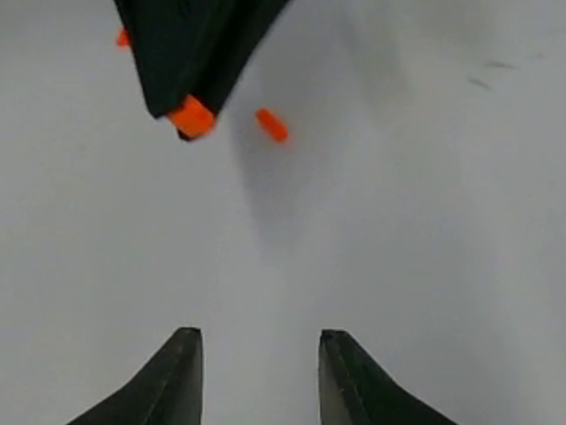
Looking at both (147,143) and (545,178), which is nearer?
(545,178)

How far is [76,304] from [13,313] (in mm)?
43

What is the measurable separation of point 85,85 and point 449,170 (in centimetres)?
27.0

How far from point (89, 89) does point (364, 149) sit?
0.697 ft

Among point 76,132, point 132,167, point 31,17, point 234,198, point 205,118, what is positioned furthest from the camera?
point 31,17

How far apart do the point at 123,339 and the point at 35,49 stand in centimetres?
26.7

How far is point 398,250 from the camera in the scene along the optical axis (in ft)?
1.26

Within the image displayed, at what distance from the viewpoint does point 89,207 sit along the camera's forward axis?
1.497ft

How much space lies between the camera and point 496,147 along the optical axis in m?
0.40

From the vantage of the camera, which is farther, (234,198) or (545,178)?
(234,198)

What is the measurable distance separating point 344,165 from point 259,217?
5.9 cm

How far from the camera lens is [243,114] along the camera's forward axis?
0.46 metres

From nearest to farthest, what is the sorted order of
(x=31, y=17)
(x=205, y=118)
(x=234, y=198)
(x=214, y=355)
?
(x=205, y=118) → (x=214, y=355) → (x=234, y=198) → (x=31, y=17)

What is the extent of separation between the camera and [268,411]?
0.36 metres

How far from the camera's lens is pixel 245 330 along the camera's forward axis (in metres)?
0.38

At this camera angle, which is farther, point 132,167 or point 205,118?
point 132,167

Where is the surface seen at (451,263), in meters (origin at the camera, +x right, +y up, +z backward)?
(0.087, -0.027, -0.372)

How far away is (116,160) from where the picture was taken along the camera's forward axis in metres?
0.47

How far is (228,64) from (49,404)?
0.23 metres

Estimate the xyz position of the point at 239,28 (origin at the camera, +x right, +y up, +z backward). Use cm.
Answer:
(-1.6, 6.9, -27.0)

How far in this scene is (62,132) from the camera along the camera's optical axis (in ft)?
1.63

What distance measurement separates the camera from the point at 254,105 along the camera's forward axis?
1.517 feet

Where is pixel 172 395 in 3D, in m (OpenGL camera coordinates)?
(-0.017, -0.029, -0.110)
